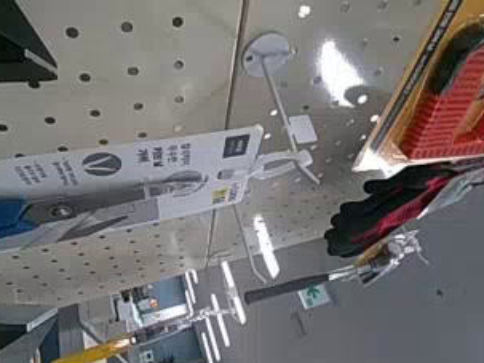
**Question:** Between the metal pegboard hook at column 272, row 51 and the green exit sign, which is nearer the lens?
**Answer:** the metal pegboard hook

